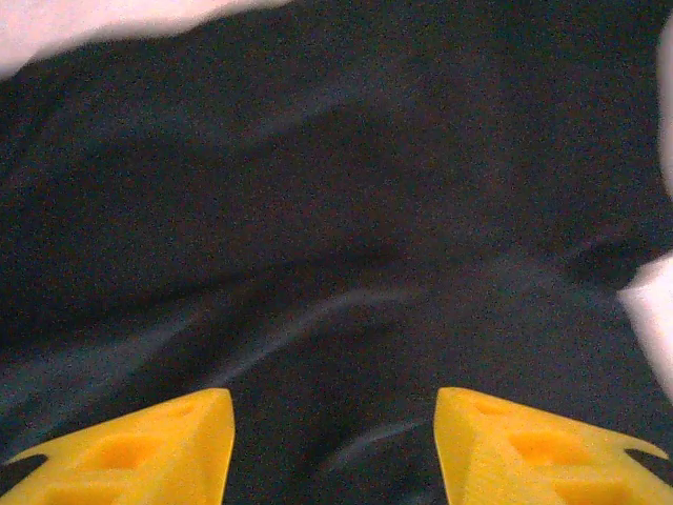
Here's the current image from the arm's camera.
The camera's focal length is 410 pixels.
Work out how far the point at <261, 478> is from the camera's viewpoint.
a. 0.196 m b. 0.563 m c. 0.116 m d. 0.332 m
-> a
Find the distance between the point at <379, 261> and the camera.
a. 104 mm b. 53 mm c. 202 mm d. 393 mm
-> c
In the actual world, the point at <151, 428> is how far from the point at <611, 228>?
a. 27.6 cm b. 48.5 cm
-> a
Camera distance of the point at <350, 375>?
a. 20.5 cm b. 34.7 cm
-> a
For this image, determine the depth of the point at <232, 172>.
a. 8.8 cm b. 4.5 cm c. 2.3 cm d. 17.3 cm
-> d
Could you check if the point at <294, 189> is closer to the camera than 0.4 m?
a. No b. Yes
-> b
